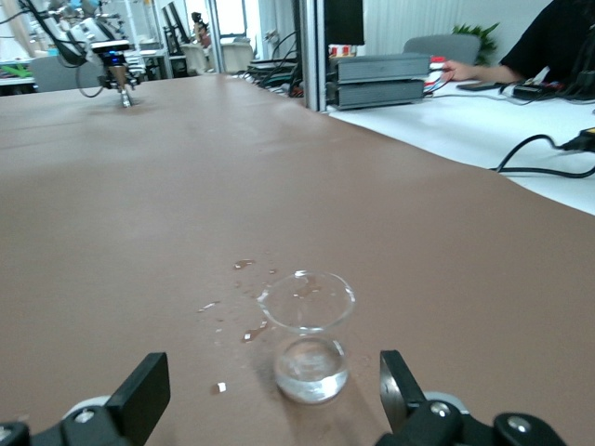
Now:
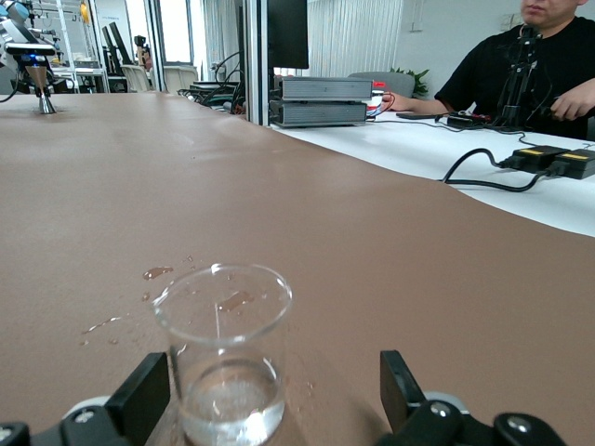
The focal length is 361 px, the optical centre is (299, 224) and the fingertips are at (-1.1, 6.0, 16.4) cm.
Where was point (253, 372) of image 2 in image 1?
[324, 347]
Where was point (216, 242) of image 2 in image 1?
[287, 236]
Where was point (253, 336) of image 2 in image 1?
[327, 327]
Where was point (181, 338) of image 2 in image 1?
[277, 324]
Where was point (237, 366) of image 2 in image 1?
[313, 342]
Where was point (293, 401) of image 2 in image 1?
[354, 369]
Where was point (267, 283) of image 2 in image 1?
[336, 286]
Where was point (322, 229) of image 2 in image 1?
[377, 224]
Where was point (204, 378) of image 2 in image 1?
[290, 349]
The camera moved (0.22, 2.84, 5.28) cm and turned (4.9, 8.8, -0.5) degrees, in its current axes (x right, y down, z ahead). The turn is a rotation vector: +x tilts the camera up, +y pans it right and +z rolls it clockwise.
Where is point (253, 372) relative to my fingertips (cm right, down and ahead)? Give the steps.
Match in image 1: (324, 347)
Lens distortion: small
Corrected for the turn = (324, 347) rotated by (-4.9, -8.8, 0.5) degrees = (267, 383)
Shift in x = 267 - 253 = 14 px
Pixels from centre = 267 - 299 = -32 px
Depth = (focal length * move right - pixels from centre * move ahead) / shift = (361 * 0.22 - (-32) * 5.28) / 14 = (79.42 - (-168.96)) / 14 = 248.38 / 14 = 17.7 cm
Right of the camera = (x - centre x) * depth / focal length = (253 - 299) * 17.7 / 361 = -2.3 cm
Down from the camera = (y - centre y) * depth / focal length = (372 - 224) * 17.7 / 361 = 7.3 cm
From the fingertips = (right, down, depth) - fingertips = (-2.3, 7.3, 17.7) - (-1.1, 6.0, 16.4) = (-1.2, 1.3, 1.3) cm
Between the fingers? maybe
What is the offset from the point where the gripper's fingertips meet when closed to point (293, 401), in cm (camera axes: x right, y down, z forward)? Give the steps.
Match in image 1: (354, 369)
Lens distortion: small
Corrected for the turn = (354, 369) rotated by (-4.9, -8.8, 0.5) degrees = (298, 405)
Shift in x = 298 - 293 = 5 px, too small to triangulate
Depth by eye ~ 16.5 cm
Right of the camera = (x - centre x) * depth / focal length = (293 - 299) * 16.5 / 361 = -0.3 cm
Down from the camera = (y - centre y) * depth / focal length = (401 - 224) * 16.5 / 361 = 8.1 cm
From the fingertips = (right, down, depth) - fingertips = (-0.3, 8.1, 16.5) - (-1.1, 6.0, 16.4) = (0.8, 2.1, 0.1) cm
Between the fingers? no
